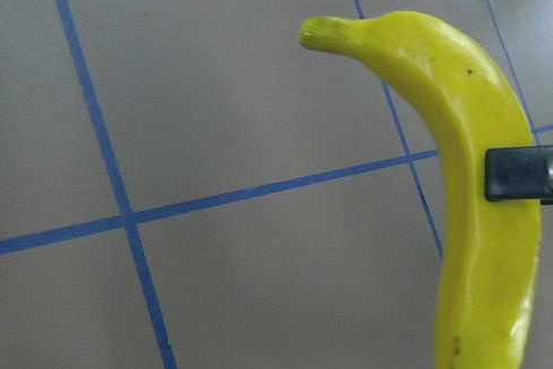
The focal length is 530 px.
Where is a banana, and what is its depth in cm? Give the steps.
Location: (437, 68)
Edges: (388, 14), (521, 360)
Apparent span = sqrt((521 - 388)^2 + (360 - 14)^2) = 371 px
Actual span: about 16.5 cm
Depth = focal length * actual span / apparent span = 530 * 16.5 / 371 = 23.6 cm
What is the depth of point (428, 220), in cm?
68.4
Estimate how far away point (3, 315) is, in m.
0.349
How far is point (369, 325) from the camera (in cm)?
56.4
